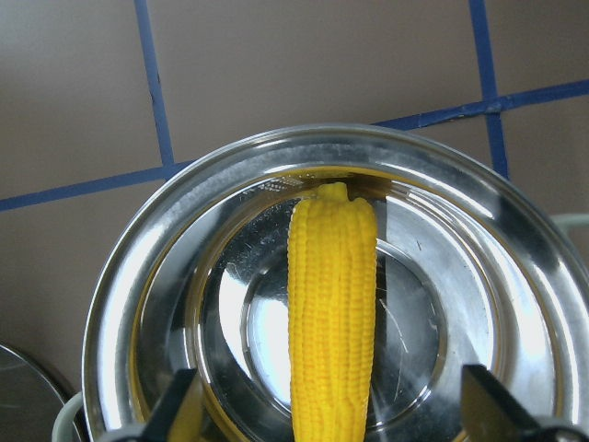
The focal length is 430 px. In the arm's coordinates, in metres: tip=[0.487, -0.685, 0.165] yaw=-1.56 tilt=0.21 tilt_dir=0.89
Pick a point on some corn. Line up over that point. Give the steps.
Corn: at (332, 235)
Going straight down, the gripper lands at: (340, 335)
Offset right in the picture ≈ -0.003 m
Offset up in the picture ≈ 0.053 m
Picture right, in the arm's axes = (cos(yaw), sin(yaw)) = (cos(-1.56), sin(-1.56)) = (0.011, -1.000)
Picture up, in the arm's axes = (-sin(yaw), cos(yaw)) = (1.000, 0.011)
Move = offset right × picture right + offset up × picture up = -0.003 × (0.011, -1.000) + 0.053 × (1.000, 0.011) = (0.053, 0.004) m
New position = tip + move = (0.487, -0.685) + (0.053, 0.004) = (0.540, -0.681) m
Length of the move = √(0.053² + 0.004²) = 0.053 m
Already lined up (within 0.02 m)? 0.053 ≥ 0.02, so no
